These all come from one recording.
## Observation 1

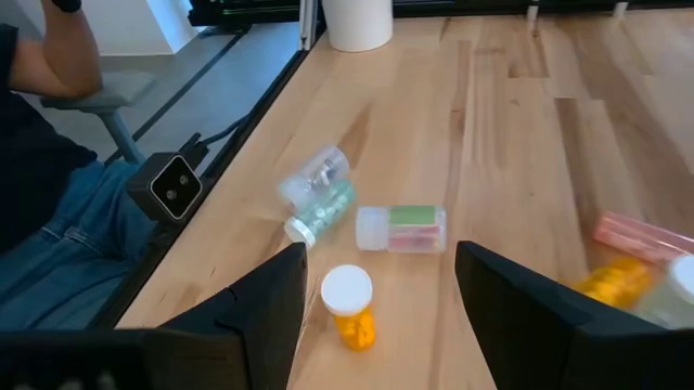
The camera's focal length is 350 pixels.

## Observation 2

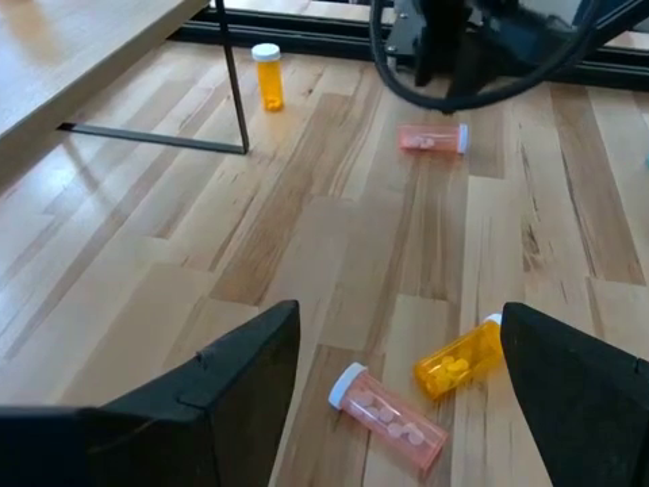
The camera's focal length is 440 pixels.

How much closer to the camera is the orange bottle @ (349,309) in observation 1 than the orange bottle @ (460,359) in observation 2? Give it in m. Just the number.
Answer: 0.085
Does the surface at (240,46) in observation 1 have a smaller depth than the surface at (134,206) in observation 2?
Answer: no
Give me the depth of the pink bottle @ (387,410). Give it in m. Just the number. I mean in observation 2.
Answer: 0.234
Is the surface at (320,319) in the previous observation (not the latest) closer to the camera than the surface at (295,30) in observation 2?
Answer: yes
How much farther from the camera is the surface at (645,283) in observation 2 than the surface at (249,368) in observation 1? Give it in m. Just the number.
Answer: 0.234
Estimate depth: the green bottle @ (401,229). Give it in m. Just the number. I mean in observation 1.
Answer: 0.239
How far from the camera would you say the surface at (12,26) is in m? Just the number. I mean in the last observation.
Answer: 0.265
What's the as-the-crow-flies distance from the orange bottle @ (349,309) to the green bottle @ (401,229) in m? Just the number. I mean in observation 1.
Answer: 0.084
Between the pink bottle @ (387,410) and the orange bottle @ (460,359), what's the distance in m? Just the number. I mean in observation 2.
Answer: 0.056
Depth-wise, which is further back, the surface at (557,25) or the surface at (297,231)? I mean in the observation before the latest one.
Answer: surface at (557,25)
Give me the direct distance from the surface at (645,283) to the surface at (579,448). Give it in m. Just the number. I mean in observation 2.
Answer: 0.293
